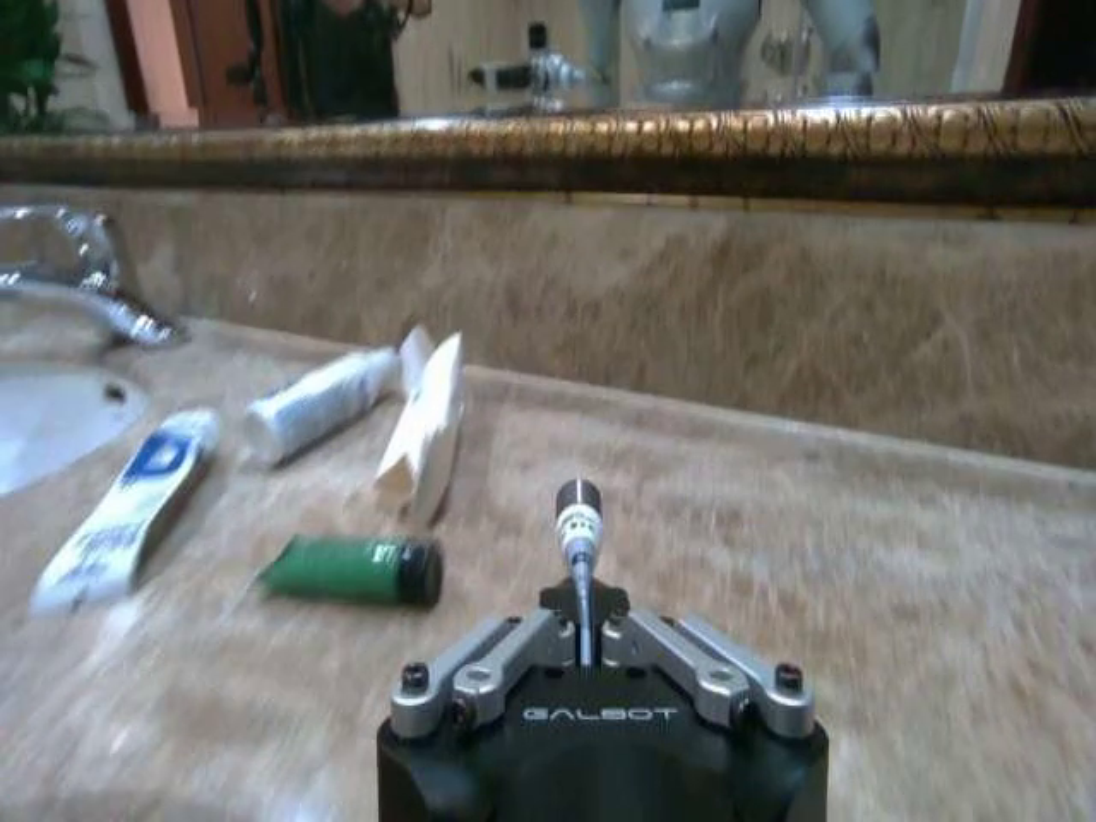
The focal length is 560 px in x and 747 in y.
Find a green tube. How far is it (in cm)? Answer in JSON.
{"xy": [351, 569], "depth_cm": 29.7}
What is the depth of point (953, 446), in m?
0.400
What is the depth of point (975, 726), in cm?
23.0
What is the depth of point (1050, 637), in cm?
26.5
